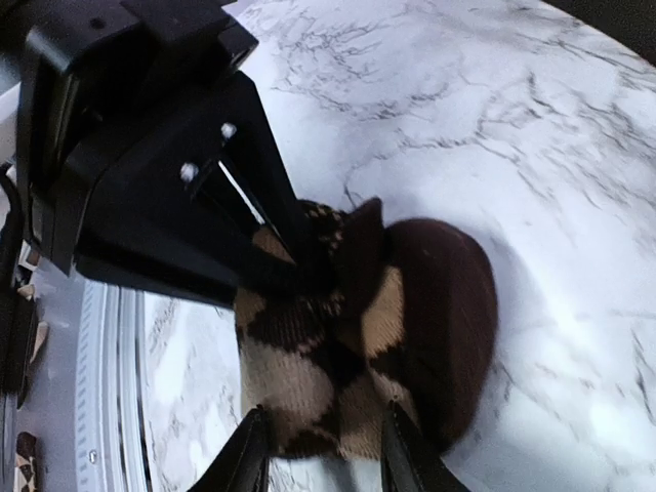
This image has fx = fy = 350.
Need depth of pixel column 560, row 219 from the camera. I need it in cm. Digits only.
9.3

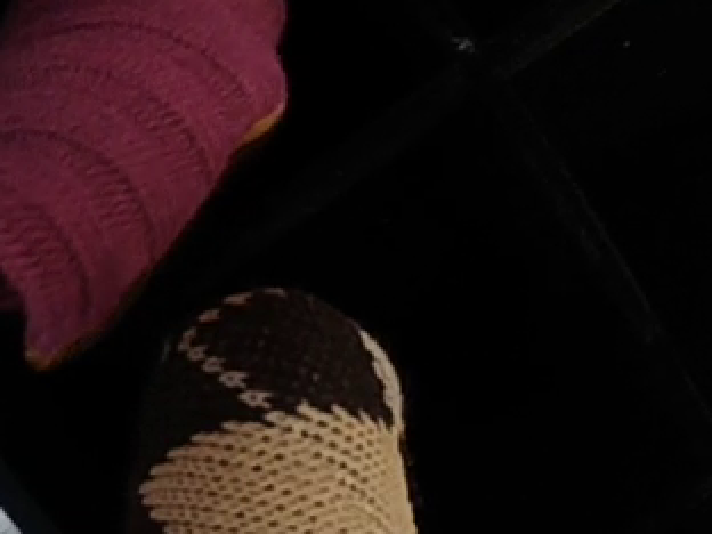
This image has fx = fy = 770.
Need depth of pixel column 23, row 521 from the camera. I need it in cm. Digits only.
9.3

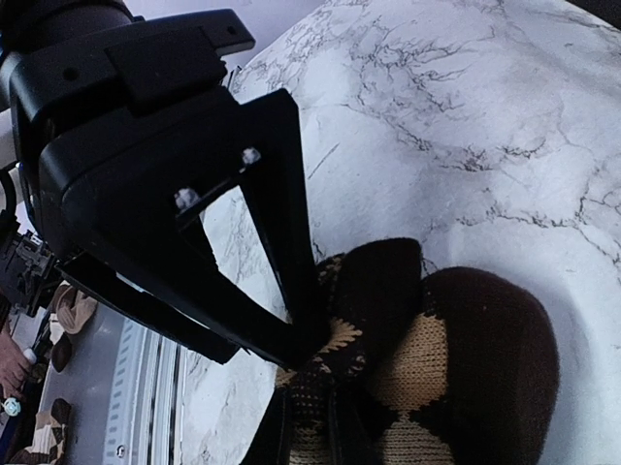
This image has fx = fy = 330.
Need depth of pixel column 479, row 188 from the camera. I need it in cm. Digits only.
11.3

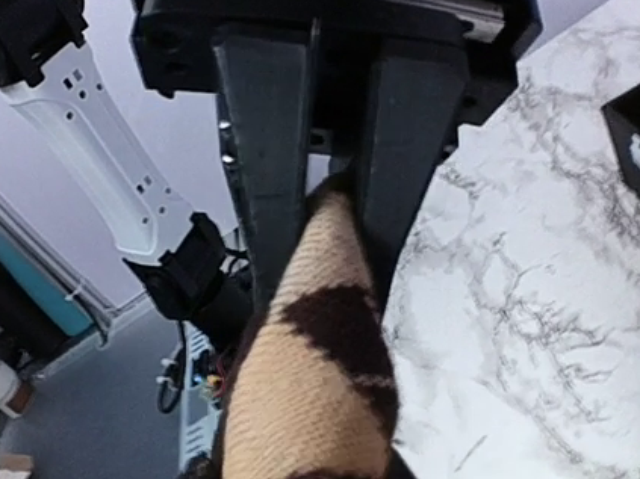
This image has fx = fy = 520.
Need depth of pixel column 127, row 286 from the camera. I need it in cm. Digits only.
74.9

